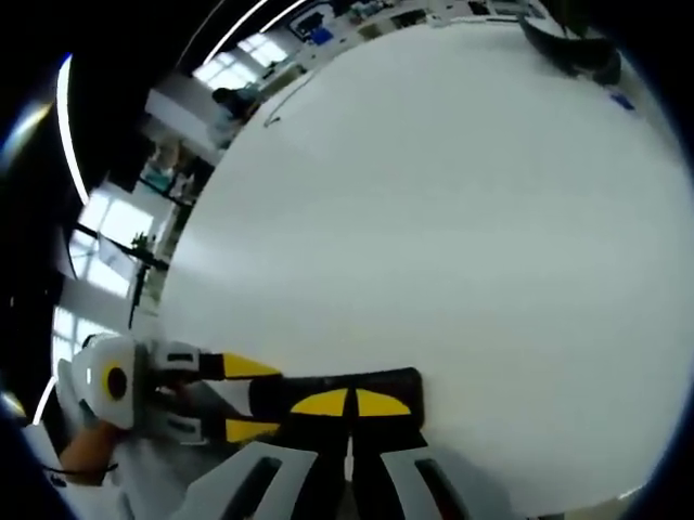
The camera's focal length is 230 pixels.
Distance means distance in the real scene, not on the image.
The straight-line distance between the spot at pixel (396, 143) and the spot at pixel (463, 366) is 212 millimeters.
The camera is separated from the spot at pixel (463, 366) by 111 millimeters.
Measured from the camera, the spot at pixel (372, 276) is 167 millimeters away.
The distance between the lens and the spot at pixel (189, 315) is 368 millimeters.
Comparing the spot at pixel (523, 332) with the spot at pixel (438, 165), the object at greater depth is the spot at pixel (438, 165).
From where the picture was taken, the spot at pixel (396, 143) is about 204 millimeters away.
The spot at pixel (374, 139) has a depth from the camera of 227 millimeters.
